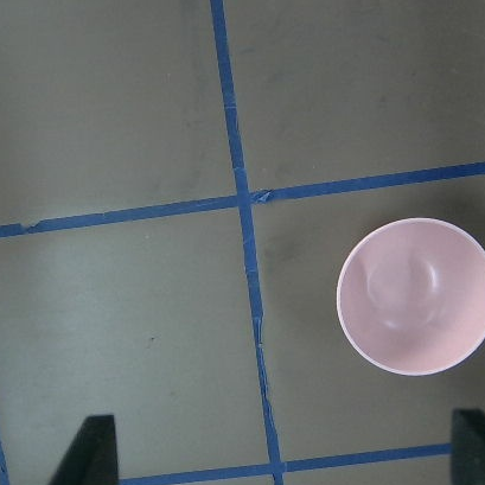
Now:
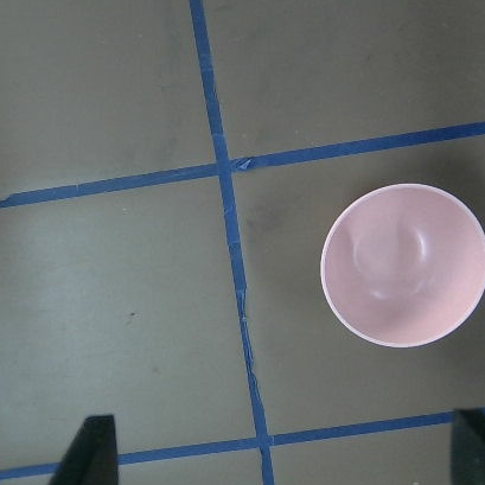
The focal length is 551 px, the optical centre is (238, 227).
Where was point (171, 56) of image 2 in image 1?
[197, 94]
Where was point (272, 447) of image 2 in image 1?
[284, 474]
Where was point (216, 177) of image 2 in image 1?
[236, 208]
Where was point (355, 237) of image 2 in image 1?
[368, 269]
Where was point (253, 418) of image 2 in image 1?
[266, 444]
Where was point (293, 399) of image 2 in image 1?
[306, 425]
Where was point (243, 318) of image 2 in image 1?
[259, 344]
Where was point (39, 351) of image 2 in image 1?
[60, 373]
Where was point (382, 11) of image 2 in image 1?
[396, 56]
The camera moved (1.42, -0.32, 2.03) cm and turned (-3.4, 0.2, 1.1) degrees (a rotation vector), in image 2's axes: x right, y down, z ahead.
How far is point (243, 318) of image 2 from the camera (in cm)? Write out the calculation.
In image 1: (259, 344)
Lens distortion: small
Corrected for the turn = (259, 344) rotated by (3.4, -0.2, -1.1) degrees = (259, 310)
Shift in x = 259 - 243 = 16 px
Pixels from centre = 259 - 238 = 21 px
Depth = (focal length · move right - pixels from centre · move ahead) / shift = (551 · 1.42 - 21 · 2.03) / 16 = (782.42 - 42.63) / 16 = 739.79 / 16 = 46.2 cm
